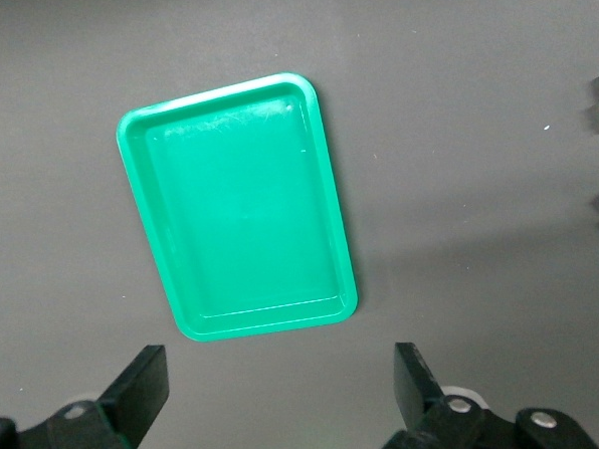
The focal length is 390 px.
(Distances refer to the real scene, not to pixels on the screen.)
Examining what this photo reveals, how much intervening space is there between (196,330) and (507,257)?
0.444 metres

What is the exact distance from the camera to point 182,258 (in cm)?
56.3

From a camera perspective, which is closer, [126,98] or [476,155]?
[476,155]

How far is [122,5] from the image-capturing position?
488 millimetres

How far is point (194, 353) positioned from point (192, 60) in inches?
16.81

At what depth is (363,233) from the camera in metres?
0.527

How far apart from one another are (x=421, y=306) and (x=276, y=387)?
25.8cm

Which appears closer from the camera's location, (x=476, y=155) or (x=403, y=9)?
(x=403, y=9)

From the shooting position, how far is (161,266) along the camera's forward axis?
54.2cm

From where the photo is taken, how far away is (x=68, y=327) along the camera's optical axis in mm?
627

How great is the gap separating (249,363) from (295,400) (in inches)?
3.75

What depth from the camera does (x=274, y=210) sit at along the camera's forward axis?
53.3 centimetres

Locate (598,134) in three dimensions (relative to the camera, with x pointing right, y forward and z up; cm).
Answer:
(36.1, 45.8, 10.9)

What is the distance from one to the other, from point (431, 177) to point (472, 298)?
0.595 ft

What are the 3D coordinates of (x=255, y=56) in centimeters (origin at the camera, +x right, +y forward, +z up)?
(-5.5, 48.5, 21.0)

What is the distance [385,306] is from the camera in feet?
1.811

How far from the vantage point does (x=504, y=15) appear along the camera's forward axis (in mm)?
439

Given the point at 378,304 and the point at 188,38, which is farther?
the point at 378,304

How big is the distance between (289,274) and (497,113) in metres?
0.341

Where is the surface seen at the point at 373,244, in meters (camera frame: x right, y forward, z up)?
(0.101, 0.530, -0.027)

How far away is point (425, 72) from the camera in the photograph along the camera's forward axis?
1.526ft
